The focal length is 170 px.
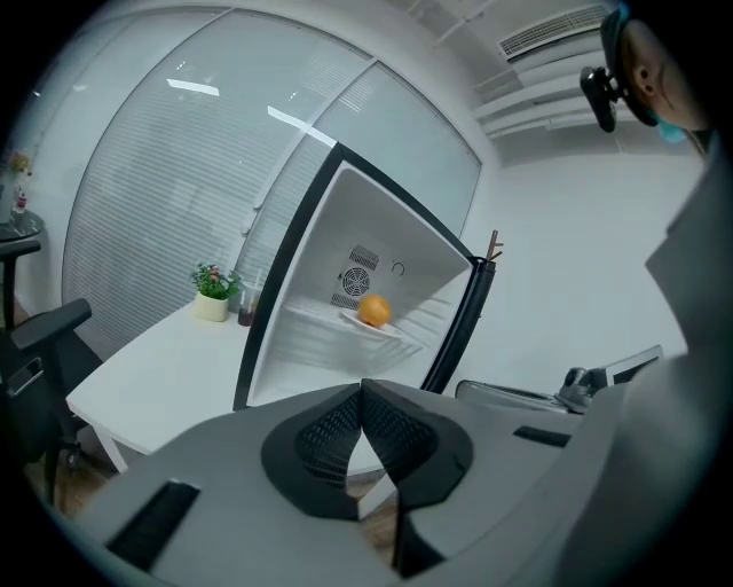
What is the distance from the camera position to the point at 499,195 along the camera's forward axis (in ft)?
3.626

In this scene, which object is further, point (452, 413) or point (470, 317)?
point (470, 317)

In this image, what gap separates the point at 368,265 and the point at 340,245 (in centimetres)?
9.5

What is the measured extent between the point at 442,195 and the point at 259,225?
991 mm

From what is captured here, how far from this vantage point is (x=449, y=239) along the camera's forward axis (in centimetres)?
32.4

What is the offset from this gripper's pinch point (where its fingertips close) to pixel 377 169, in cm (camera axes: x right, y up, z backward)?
(0.8, 24.4, -12.1)

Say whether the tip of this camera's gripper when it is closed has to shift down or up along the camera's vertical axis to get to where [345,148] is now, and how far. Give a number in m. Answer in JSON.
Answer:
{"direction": "up", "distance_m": 0.262}

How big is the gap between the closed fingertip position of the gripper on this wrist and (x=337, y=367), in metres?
0.393

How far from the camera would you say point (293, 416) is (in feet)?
0.201

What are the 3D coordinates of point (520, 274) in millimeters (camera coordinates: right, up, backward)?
(966, 119, -874)

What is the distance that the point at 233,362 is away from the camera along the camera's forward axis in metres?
0.339

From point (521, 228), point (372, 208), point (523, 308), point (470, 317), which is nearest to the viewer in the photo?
point (372, 208)

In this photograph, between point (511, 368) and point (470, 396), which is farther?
point (511, 368)

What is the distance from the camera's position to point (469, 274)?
1.248ft

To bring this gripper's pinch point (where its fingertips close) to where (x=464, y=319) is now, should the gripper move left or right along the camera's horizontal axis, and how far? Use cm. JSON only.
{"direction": "right", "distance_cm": 21.8}

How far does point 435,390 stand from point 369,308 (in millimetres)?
264

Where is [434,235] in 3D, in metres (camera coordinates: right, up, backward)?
(0.131, 0.112, -0.312)

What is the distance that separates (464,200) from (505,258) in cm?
48.5

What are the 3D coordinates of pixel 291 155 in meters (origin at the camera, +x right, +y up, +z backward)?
(-0.301, 0.552, -0.548)

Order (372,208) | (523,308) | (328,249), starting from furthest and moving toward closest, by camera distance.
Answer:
(523,308) → (328,249) → (372,208)

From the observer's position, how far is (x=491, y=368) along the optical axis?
83.7 cm

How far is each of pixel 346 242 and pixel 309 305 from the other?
7.85 inches

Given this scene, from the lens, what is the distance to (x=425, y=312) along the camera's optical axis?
448 mm

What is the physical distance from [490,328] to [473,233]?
0.656m

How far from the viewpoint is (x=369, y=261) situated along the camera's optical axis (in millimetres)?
480

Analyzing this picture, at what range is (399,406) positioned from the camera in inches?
2.85

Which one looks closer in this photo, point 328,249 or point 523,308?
point 328,249
